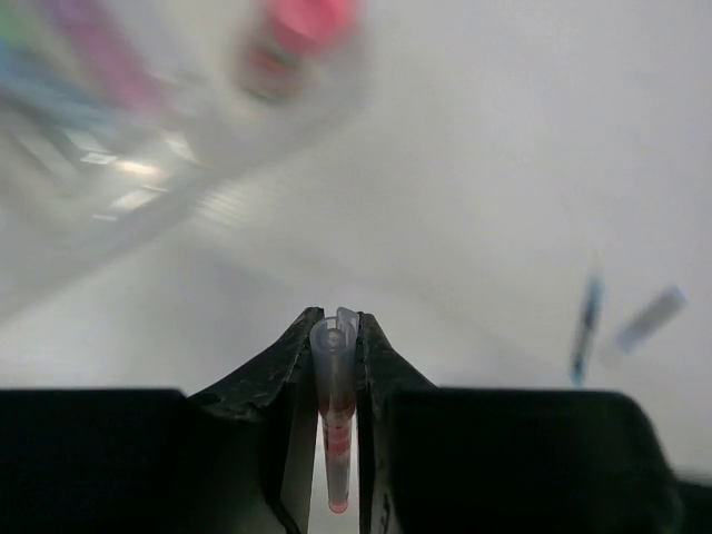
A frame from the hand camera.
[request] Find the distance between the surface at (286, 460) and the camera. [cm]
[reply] 7.7 cm
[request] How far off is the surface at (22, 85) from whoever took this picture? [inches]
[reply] 10.2 in
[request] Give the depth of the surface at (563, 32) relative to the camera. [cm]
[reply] 41.0 cm
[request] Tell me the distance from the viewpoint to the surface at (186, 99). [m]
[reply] 0.298 m
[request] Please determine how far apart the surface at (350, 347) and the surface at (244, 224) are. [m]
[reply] 0.230 m
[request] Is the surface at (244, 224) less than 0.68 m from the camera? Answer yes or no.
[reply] yes
